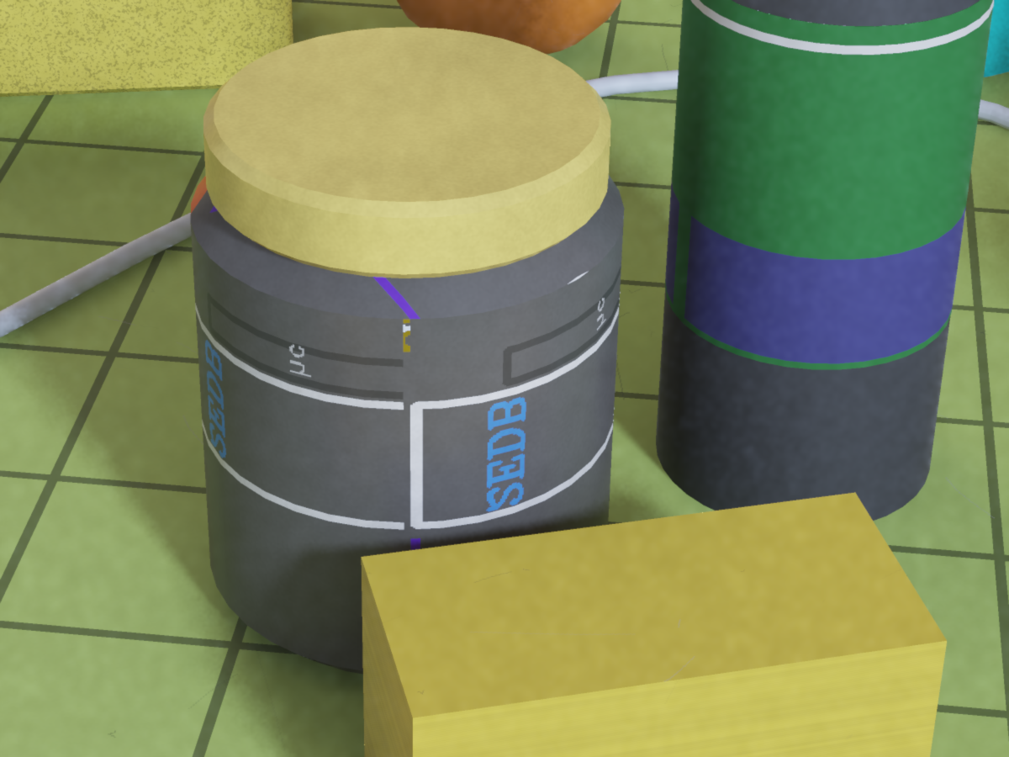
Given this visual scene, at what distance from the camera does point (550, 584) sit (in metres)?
0.425

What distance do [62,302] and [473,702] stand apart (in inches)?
8.82

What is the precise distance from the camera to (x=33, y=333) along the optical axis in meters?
0.577

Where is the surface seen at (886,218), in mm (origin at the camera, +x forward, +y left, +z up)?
(479, -74, 31)

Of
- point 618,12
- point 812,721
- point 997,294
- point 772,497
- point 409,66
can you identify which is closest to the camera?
point 812,721

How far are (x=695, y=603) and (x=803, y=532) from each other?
1.16 inches

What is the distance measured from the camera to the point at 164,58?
0.678 metres

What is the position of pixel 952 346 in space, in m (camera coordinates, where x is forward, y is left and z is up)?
(0.580, -0.105, 0.008)

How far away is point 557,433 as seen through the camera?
45.1cm

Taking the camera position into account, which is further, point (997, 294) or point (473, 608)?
point (997, 294)

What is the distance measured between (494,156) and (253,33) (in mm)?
260

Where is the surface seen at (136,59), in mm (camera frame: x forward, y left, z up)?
(677, 101, 87)

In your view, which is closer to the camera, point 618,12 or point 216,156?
point 216,156

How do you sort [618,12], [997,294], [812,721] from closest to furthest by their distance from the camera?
[812,721] → [997,294] → [618,12]

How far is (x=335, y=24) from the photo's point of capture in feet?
2.373

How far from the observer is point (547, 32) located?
679 mm

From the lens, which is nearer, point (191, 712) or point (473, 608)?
point (473, 608)

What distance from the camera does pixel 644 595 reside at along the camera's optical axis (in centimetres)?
42.3

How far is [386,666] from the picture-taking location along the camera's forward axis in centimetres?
41.7

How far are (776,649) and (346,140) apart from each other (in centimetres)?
11.6

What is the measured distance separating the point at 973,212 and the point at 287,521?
25.1 centimetres

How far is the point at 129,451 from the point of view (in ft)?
1.764

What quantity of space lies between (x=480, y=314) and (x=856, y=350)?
10.1cm
